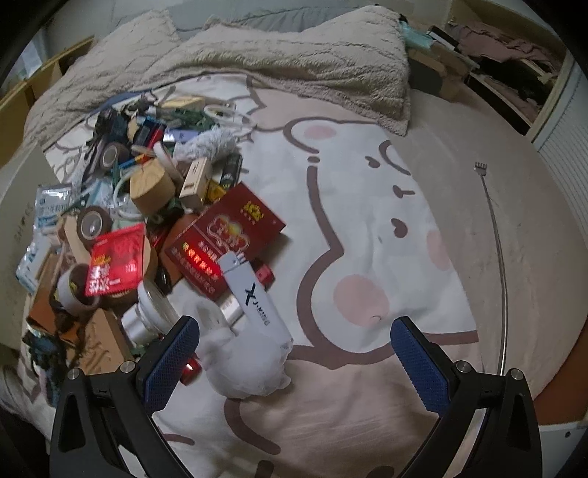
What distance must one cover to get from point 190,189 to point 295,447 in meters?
0.22

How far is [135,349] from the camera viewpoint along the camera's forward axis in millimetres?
128

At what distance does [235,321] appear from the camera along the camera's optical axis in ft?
0.53

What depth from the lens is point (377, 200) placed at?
0.718 ft

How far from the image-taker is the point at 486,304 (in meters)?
0.19

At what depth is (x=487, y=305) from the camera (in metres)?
0.19

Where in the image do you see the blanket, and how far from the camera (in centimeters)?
(368, 221), 20.6 centimeters

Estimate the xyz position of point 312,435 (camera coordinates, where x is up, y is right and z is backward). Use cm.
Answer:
(-12.1, 1.2, -12.1)

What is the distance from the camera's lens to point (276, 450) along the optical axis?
116 millimetres

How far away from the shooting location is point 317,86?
12.15 inches

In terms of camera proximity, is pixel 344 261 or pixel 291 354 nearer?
pixel 291 354

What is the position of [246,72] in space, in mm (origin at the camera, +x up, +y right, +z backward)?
(333, -88, -310)

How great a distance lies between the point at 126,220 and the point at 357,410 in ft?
0.85

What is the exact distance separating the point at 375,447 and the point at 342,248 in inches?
6.38

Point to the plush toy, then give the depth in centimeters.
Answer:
(243, 360), 11.8 centimeters

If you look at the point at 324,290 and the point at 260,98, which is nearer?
the point at 324,290

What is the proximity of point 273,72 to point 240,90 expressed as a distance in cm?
6.6

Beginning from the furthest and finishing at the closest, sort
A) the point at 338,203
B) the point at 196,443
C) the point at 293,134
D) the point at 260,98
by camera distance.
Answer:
the point at 260,98
the point at 293,134
the point at 338,203
the point at 196,443

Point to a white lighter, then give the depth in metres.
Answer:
(257, 298), 0.151 metres

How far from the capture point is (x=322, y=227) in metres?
0.20

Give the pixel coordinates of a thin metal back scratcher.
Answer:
(496,235)

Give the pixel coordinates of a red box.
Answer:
[228,235]
